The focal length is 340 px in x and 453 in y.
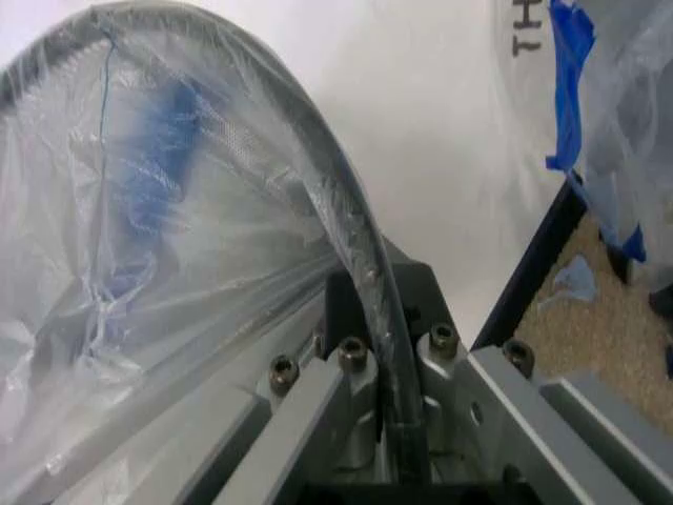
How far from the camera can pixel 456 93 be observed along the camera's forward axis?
1.218 feet

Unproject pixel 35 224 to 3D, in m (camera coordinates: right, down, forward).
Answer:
(-0.142, -0.011, 0.161)

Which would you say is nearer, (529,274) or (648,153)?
(648,153)

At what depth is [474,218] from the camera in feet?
1.403

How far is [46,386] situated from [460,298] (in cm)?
43.2

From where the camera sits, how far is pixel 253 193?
0.557ft

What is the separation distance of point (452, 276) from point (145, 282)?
14.74 inches

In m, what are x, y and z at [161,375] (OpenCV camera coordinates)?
(-0.088, 0.046, 0.174)

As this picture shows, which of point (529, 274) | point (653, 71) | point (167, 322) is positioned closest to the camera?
point (167, 322)

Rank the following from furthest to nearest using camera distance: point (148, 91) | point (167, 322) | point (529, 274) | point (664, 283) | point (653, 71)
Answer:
point (529, 274) → point (664, 283) → point (653, 71) → point (167, 322) → point (148, 91)

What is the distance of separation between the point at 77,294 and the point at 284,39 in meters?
0.236

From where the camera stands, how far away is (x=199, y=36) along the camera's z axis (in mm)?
118

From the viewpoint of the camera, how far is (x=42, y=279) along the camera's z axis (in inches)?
6.53

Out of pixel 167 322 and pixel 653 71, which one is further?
pixel 653 71

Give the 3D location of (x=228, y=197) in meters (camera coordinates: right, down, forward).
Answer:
(-0.053, -0.022, 0.171)

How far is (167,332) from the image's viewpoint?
17.5 cm

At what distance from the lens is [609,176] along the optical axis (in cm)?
30.0

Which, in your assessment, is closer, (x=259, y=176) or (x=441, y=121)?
(x=259, y=176)

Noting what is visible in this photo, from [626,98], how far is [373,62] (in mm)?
217

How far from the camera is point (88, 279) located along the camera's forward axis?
0.169m

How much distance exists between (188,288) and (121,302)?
0.108ft

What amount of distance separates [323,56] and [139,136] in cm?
21.7

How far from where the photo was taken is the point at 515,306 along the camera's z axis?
48.6 cm
